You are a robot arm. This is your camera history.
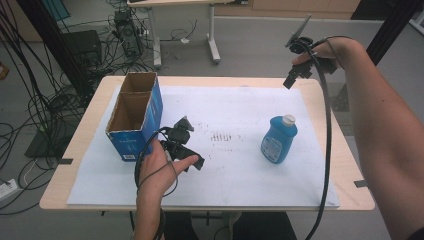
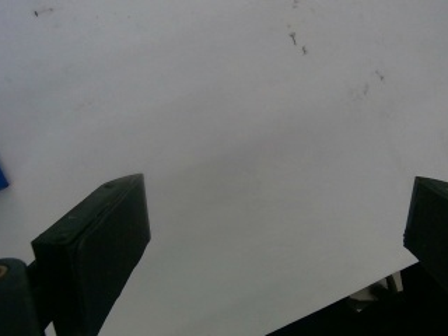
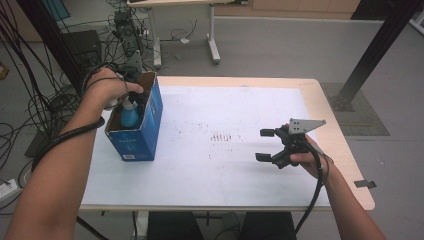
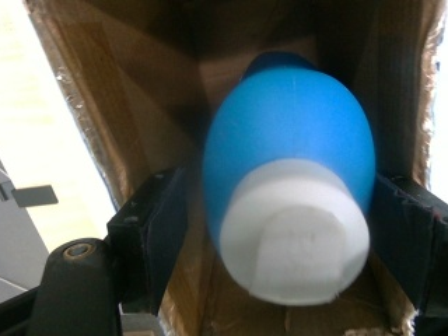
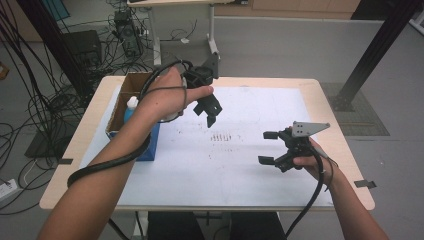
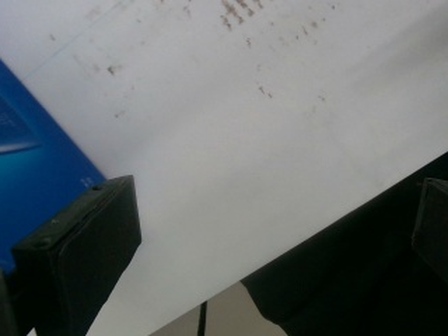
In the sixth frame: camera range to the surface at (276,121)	30.2 centimeters.
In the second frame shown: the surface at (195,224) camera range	18.2 centimeters.
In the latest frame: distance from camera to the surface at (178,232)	33.8 centimeters.
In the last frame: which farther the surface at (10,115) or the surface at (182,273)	The surface at (182,273).
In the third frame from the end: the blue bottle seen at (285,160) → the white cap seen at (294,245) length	2.0 centimeters.
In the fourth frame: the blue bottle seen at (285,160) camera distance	7.1 centimeters.
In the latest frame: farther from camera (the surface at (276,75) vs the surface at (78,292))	The surface at (276,75).
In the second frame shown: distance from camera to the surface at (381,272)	19.0 centimeters.
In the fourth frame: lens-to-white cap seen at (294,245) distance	6.2 centimeters.
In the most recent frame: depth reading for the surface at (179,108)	30.3 centimeters.
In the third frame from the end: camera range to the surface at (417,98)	7.9 centimeters.
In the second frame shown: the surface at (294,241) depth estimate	18.6 centimeters.
